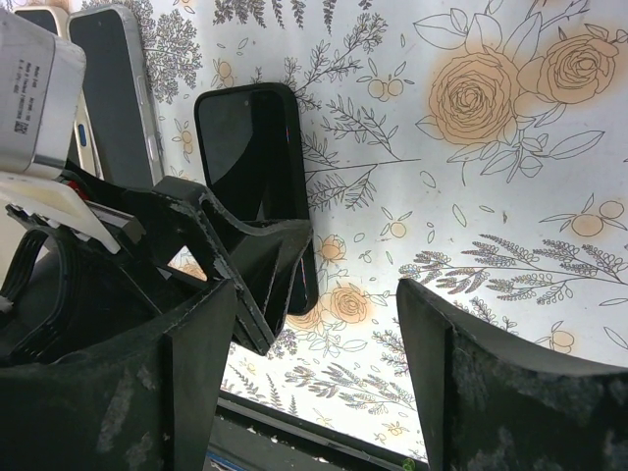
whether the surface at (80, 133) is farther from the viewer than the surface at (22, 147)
yes

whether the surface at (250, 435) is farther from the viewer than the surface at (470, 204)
yes

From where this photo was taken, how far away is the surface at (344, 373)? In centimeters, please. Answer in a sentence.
I'd estimate 27.6 cm.

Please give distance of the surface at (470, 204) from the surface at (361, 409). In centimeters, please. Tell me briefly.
Roughly 17.1 cm.

